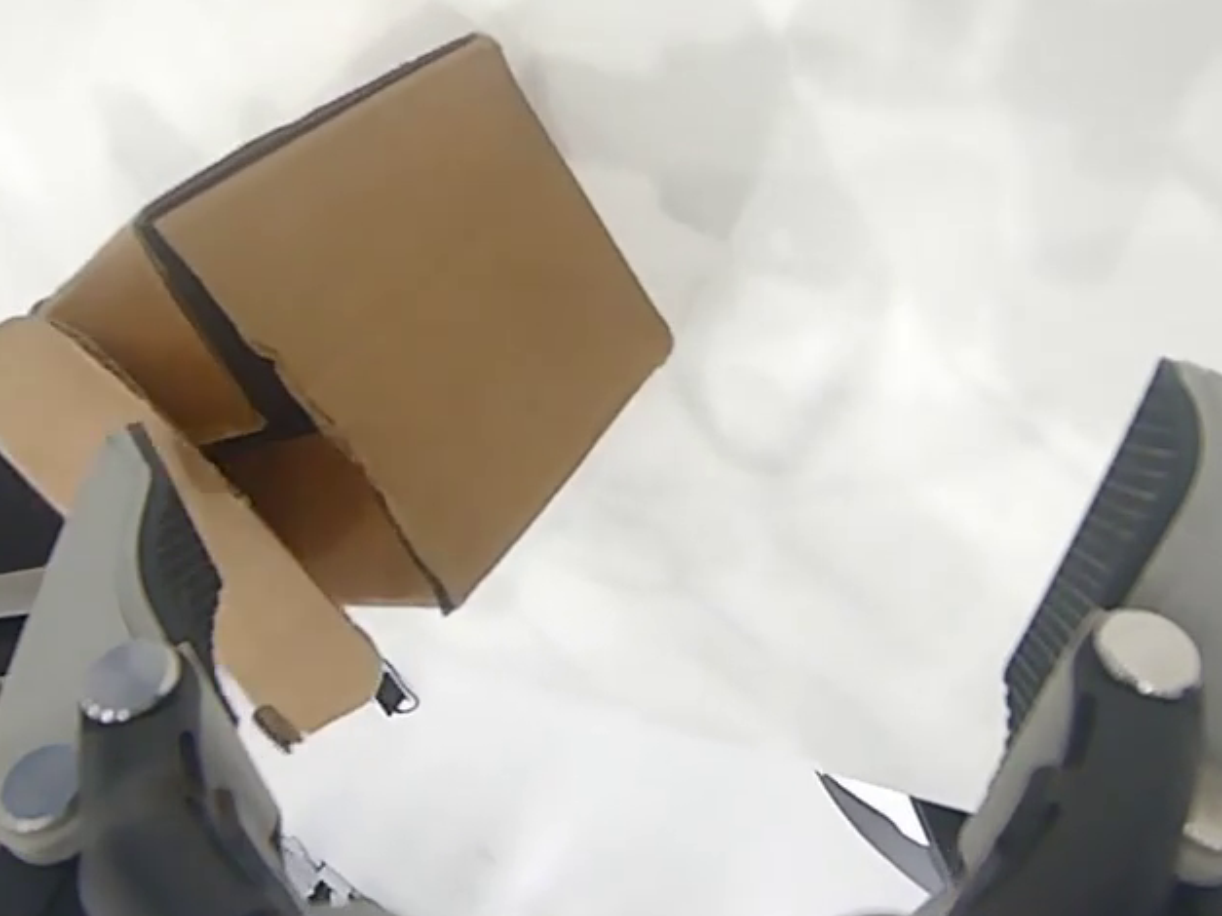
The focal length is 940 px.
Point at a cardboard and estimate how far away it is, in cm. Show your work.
Position in the image: (369, 332)
Edges: (188, 181), (482, 577)
Size in pixels = sqrt((482 - 188)^2 + (577 - 181)^2) = 493 px
Actual size ≈ 8.1 cm
Depth = focal length * actual size / size in pixels = 940 * 8.1 / 493 = 15.4 cm
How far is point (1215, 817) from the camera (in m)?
0.07
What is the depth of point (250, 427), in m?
0.14
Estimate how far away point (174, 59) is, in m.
0.24
